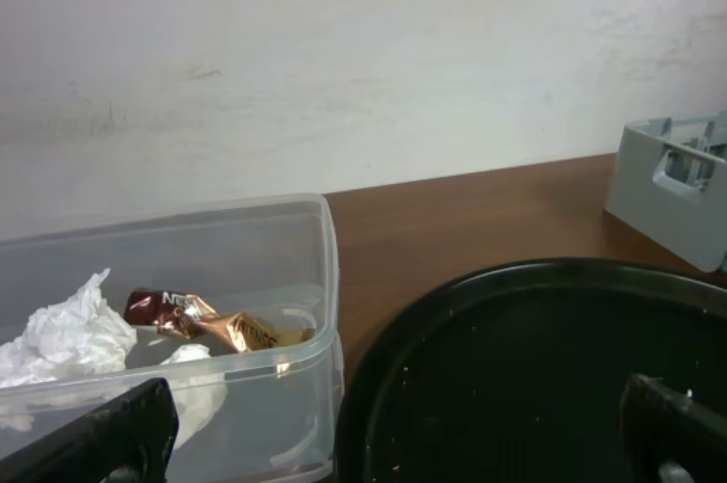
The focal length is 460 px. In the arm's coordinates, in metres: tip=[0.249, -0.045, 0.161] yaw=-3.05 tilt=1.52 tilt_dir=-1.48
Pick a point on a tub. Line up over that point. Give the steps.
Tub: pixel (276, 388)
Going straight down, the gripper lands: below the image
Error right in the image ≈ -0.062 m
Error up in the image ≈ 0.090 m
Image right, in the arm's axes = (cos(yaw), sin(yaw)) = (cos(-3.05), sin(-3.05)) = (-0.996, -0.091)
Image up, in the arm's axes = (-sin(yaw), cos(yaw)) = (0.091, -0.996)
Move = error right * image right + error up * image up = -0.062 * (-0.996, -0.091) + 0.090 * (0.091, -0.996) = (0.070, -0.084) m
Goal = tip + move = (0.249, -0.045) + (0.070, -0.084) = (0.319, -0.129) m
Distance to move = sqrt(0.070^2 + (-0.084)^2) = 0.109 m
Lined up already (within 0.02 m)? 0.109 >= 0.02, so no
